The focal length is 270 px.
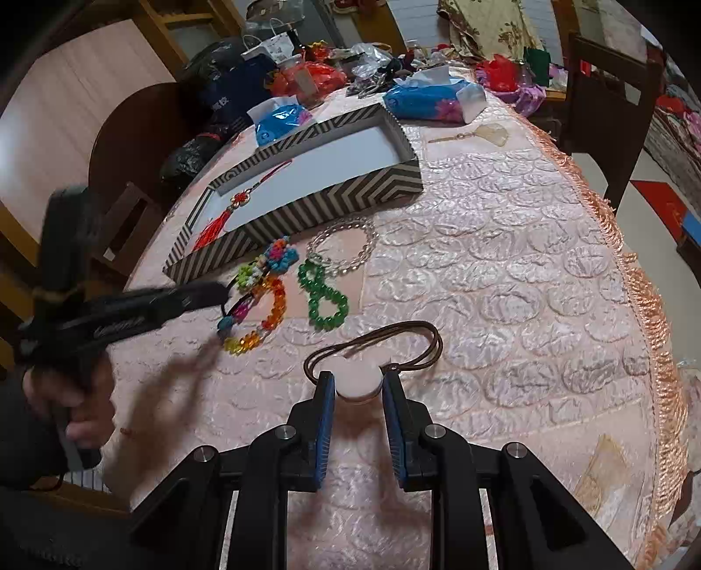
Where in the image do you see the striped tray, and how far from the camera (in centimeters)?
(306, 210), 24.0 centimeters

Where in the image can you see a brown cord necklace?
(394, 340)

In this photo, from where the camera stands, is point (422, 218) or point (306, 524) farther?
point (422, 218)

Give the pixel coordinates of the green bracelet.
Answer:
(322, 298)

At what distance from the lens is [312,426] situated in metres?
0.084

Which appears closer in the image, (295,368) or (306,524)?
(306,524)

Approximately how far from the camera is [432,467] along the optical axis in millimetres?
67

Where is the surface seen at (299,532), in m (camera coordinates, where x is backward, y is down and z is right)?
(-0.121, 0.134, -0.032)

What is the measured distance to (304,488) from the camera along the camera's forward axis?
6.6 cm

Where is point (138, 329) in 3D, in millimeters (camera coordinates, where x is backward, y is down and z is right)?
(-117, 10, -121)

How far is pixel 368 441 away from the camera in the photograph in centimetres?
14.1

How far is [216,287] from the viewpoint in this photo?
0.630 feet

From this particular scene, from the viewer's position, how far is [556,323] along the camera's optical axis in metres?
0.130

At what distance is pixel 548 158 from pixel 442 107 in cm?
16.2

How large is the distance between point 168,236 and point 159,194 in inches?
26.63

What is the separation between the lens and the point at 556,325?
130mm

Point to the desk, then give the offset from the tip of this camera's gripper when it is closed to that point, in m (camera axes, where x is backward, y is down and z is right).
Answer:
(503, 307), offset (-0.021, -0.039, 0.093)

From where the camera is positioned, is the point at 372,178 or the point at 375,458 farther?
the point at 372,178

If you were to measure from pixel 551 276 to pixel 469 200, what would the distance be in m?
0.101

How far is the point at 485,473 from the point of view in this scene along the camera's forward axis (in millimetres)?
63

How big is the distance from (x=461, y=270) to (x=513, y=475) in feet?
0.473
